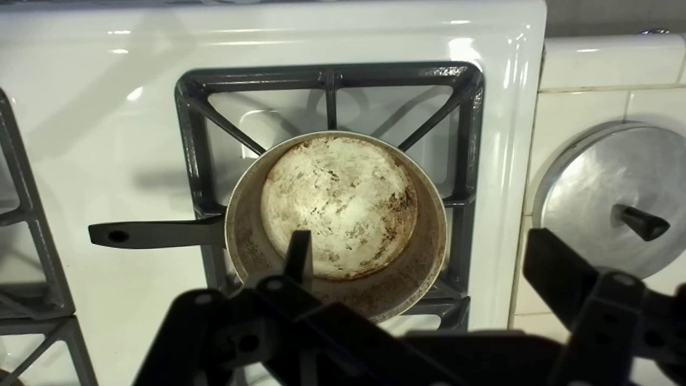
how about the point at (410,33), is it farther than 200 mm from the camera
yes
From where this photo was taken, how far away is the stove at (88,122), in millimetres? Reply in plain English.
The z-distance from the camera to the stove at (88,122) is 345 mm.
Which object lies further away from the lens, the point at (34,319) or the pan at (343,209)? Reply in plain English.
Of the point at (34,319) and the pan at (343,209), the one with the larger depth is the point at (34,319).
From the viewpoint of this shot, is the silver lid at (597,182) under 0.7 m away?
yes
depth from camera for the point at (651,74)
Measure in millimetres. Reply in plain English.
The camera sees the point at (651,74) at a depth of 341 mm.
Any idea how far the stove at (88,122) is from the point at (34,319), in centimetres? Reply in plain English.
The distance separating the stove at (88,122) and the point at (34,319) is roughly 22 cm.
